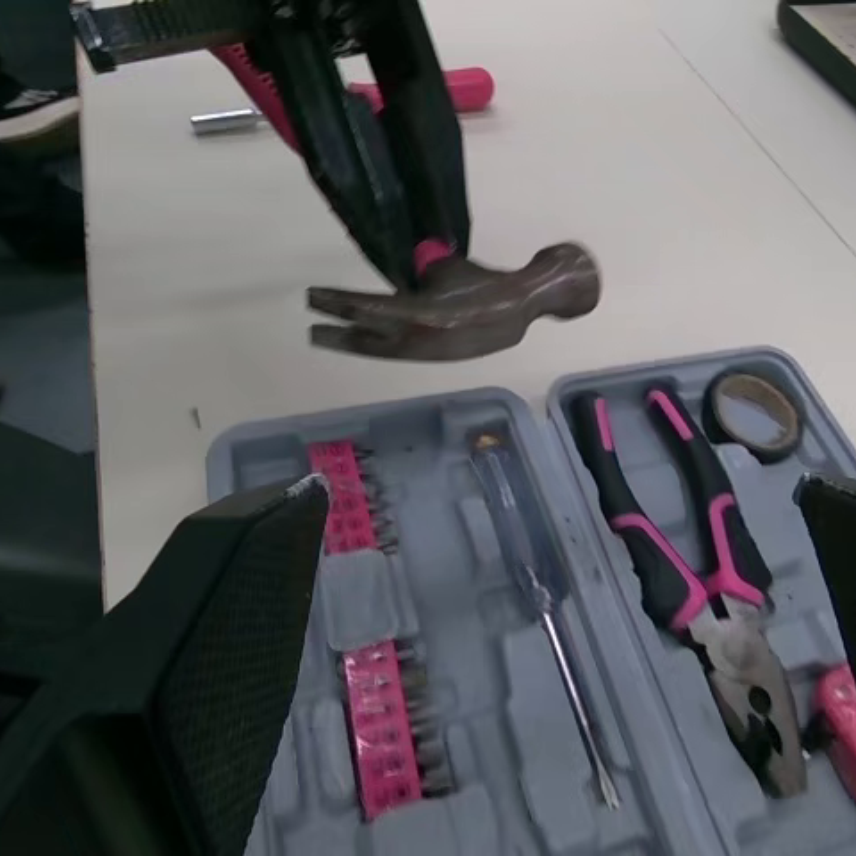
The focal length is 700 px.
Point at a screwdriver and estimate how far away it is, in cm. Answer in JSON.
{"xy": [494, 464], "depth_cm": 26.3}
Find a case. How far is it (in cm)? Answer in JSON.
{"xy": [521, 801], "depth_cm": 20.0}
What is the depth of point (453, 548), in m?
0.25
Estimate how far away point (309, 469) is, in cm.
25.9
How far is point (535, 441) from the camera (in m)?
0.26
